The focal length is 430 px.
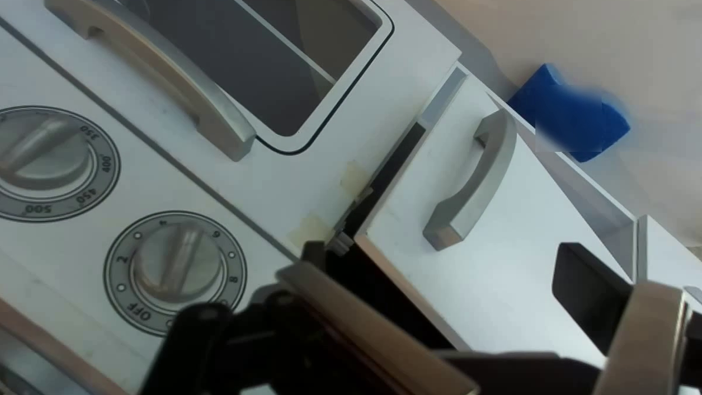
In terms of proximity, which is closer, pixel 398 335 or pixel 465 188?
pixel 398 335

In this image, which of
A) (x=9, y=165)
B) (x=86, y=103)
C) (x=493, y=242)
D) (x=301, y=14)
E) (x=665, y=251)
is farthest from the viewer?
(x=665, y=251)

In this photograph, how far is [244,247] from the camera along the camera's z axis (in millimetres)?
210

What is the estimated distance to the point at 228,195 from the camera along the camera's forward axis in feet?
0.724

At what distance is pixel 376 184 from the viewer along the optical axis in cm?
27.7

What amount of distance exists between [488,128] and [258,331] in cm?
21.3

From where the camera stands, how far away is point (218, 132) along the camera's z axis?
223mm

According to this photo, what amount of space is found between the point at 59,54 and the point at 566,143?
17.77 inches

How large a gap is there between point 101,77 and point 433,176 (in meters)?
0.177

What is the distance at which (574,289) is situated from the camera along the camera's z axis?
5.79 inches

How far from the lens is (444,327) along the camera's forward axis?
0.649ft

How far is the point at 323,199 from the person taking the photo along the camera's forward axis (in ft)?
0.814

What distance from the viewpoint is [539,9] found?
0.418 metres

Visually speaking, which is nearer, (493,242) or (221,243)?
(221,243)

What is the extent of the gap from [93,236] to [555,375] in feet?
0.580

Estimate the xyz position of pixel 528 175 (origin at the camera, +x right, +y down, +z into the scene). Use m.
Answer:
(0.124, -0.016, 0.300)

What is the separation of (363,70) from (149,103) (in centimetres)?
15.9

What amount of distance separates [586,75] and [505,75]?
8.0 cm

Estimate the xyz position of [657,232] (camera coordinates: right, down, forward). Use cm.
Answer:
(30.0, 3.4, 41.9)

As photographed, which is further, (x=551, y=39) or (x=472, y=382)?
(x=551, y=39)

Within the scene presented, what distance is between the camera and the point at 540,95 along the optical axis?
1.468 ft

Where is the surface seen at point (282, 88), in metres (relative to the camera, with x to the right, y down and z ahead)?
(-0.045, -0.072, 0.284)

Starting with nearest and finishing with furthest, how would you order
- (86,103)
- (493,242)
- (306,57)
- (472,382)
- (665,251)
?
(472,382), (86,103), (493,242), (306,57), (665,251)
